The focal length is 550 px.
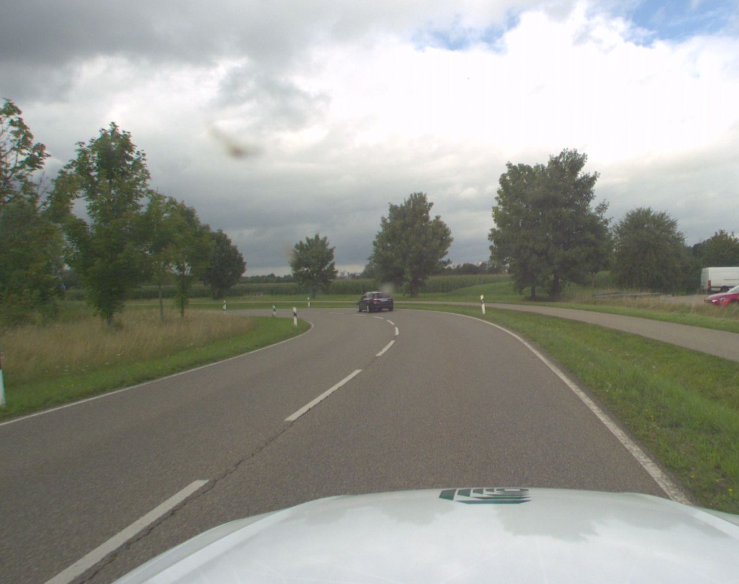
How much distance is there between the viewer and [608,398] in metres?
6.56

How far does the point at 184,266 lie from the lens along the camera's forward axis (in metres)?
34.1

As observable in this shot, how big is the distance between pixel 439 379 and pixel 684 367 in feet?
17.7

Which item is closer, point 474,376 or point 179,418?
point 179,418

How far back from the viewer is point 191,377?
11008 millimetres

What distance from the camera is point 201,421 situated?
22.8 ft

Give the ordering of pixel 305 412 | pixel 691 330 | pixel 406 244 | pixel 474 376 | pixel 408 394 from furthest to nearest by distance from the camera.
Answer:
pixel 406 244
pixel 691 330
pixel 474 376
pixel 408 394
pixel 305 412

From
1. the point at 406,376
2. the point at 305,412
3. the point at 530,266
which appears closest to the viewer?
the point at 305,412

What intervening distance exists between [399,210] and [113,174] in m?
39.2

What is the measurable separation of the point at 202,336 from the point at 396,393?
14.3m

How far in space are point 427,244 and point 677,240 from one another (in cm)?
2465

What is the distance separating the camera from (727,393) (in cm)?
796

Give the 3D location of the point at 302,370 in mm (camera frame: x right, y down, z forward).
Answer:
(-1165, 1471, 10910)

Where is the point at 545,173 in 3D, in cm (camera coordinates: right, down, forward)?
(1444, -950, 4241)

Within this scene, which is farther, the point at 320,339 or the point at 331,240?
the point at 331,240

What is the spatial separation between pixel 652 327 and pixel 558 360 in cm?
920

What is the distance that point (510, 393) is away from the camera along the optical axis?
7.30 meters

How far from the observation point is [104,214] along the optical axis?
2137 centimetres

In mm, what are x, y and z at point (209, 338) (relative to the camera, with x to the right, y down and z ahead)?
(-5755, 1715, 22296)

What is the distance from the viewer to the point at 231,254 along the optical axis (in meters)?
82.6

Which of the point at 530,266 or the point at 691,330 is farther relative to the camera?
the point at 530,266

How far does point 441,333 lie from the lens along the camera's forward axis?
1768 centimetres

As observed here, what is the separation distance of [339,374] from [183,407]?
112 inches
